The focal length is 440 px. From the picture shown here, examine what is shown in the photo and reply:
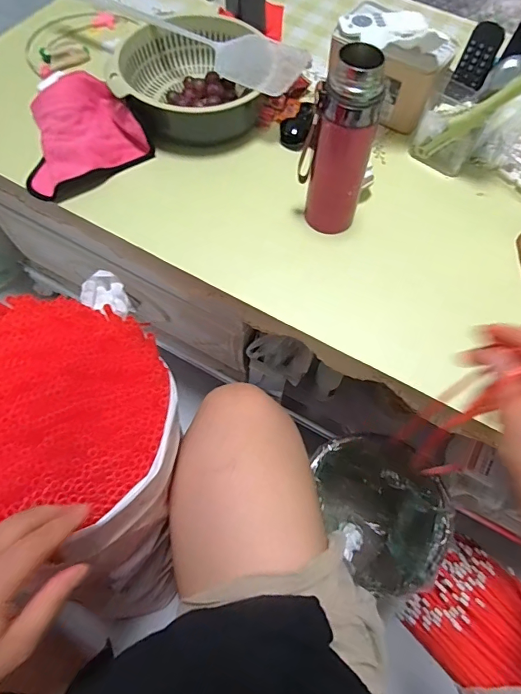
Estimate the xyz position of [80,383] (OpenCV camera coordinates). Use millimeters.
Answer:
(-186, 38, 464)

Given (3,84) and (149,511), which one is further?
(3,84)

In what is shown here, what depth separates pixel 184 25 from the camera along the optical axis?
0.689 metres

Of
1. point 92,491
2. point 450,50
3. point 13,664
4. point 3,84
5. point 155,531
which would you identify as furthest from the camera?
point 3,84

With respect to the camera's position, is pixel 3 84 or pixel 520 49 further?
pixel 3 84

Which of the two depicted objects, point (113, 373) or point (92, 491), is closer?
point (92, 491)

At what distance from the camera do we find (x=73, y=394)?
45.9cm

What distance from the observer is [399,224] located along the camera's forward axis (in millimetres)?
622

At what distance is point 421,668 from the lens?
2.875 feet

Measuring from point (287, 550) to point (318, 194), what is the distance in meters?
0.418

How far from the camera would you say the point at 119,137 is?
66.3cm

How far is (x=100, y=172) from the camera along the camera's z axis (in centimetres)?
60.6

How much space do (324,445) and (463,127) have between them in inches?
19.58

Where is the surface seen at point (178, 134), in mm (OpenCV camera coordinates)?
(-118, -311, 644)

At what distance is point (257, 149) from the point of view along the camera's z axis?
0.668 metres

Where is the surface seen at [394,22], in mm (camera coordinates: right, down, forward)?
(197, -476, 626)

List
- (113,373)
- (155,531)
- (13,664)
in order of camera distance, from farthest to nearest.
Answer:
(155,531) → (113,373) → (13,664)

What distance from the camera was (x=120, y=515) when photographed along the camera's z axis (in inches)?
17.20

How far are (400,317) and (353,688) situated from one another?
15.80 inches

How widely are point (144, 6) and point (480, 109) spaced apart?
67.3 centimetres

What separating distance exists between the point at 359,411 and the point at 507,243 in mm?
389

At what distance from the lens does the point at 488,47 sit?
57.9cm

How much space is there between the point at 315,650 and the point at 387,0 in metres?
1.082
